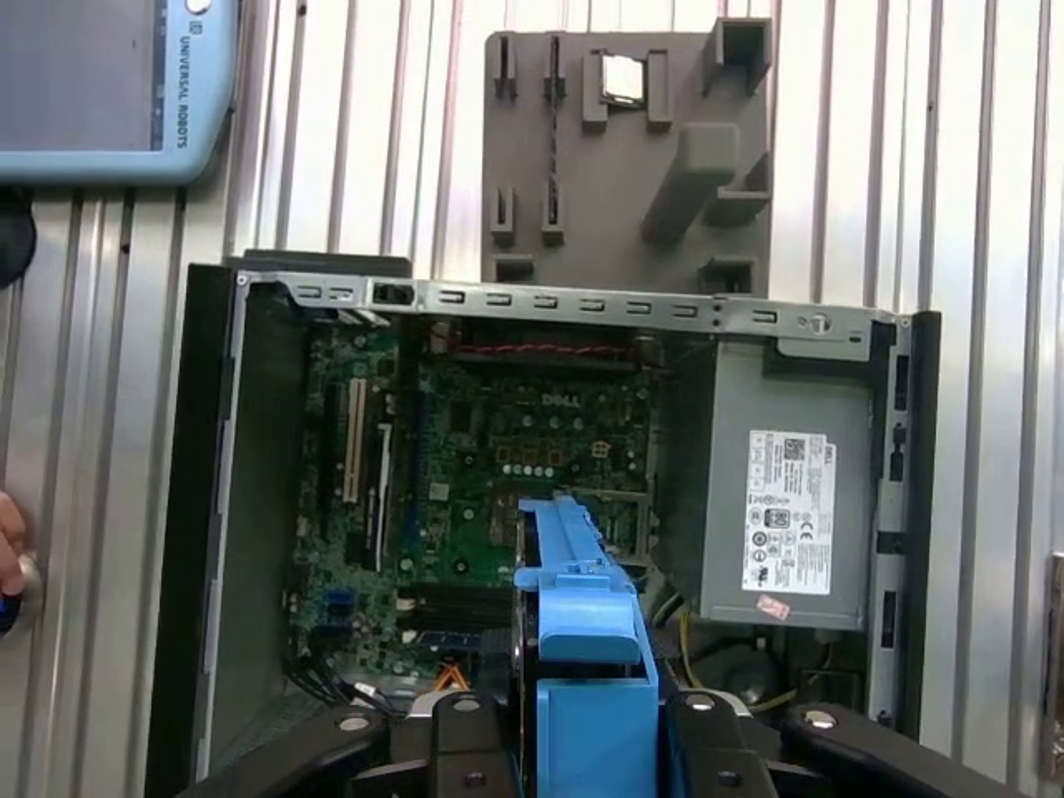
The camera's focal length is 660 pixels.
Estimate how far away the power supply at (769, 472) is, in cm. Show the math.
Actual span ≈ 12.9 cm
Edge pixels: (758, 621), (778, 356)
Span in the image = √((778 - 758)² + (621 - 356)²) = 266 px
Distance = focal length × actual span / span in the image = 660 × 12.9 / 266 = 32.0 cm
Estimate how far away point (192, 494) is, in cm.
31.2
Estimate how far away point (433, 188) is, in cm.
49.4
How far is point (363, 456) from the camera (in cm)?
45.9
